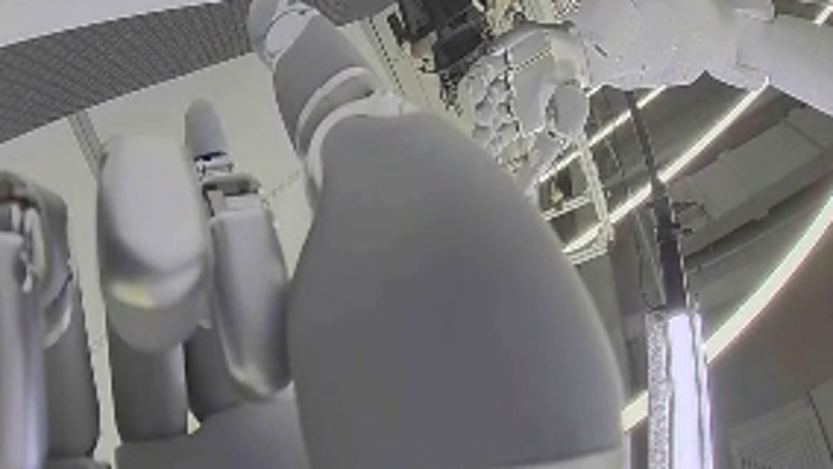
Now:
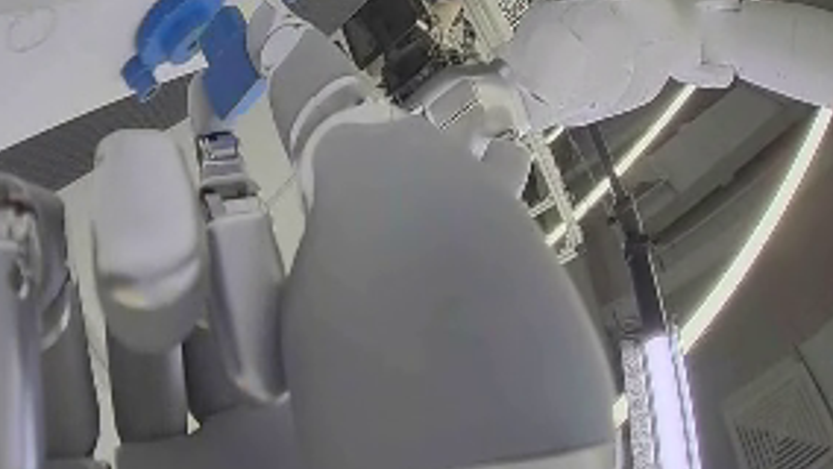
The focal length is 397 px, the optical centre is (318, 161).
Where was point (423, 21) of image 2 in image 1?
[479, 3]
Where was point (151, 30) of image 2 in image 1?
out of view
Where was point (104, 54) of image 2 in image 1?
out of view
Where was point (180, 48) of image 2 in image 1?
out of view
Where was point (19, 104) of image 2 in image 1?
out of view
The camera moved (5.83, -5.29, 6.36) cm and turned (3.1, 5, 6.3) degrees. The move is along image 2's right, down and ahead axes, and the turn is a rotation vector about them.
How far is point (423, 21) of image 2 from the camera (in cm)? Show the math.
In image 1: (479, 3)
Lens distortion: too large to triangulate
Estimated depth ≈ 193.3 cm
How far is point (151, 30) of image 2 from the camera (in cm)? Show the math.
In image 1: out of view, so can't triangulate
Estimated depth ≈ 20.8 cm
